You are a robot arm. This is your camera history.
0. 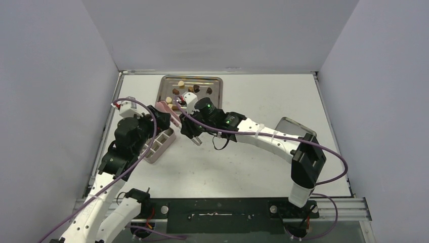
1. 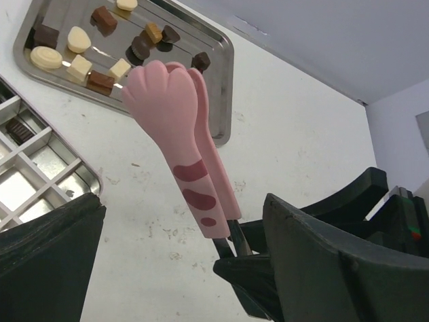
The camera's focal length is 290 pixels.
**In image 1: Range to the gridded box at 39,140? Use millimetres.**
305

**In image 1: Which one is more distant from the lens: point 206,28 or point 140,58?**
point 206,28

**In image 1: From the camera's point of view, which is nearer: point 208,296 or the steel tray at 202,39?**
point 208,296

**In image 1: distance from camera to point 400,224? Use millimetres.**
162

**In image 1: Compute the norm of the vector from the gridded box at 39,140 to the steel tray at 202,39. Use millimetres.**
387

